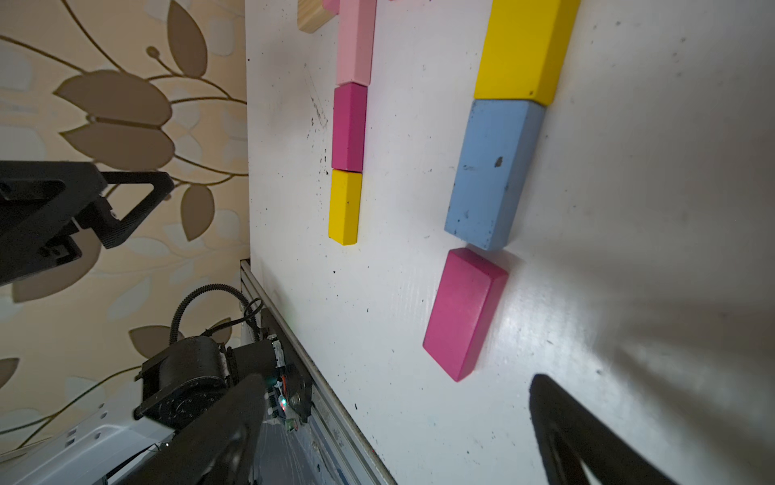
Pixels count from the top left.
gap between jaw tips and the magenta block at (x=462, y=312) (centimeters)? 5.5
